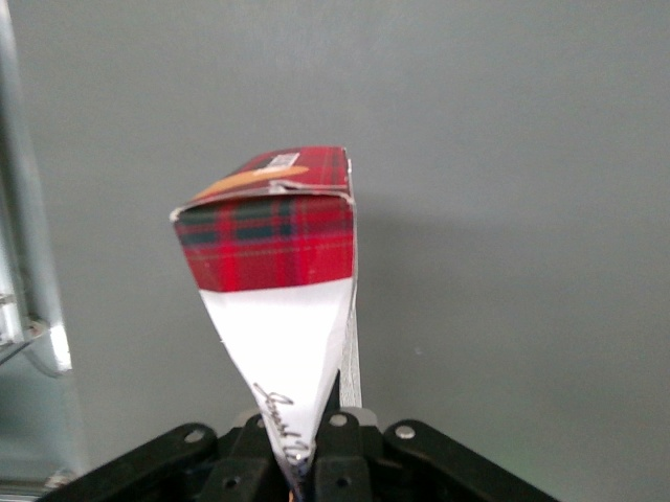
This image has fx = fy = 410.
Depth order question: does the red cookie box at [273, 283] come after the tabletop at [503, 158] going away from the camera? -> No.
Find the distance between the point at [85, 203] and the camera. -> Approximately 39.8 cm.
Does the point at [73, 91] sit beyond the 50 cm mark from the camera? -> No.
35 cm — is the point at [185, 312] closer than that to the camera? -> No.
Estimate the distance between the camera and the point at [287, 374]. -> Approximately 9.5 cm.
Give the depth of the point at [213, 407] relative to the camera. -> Approximately 47.8 cm.
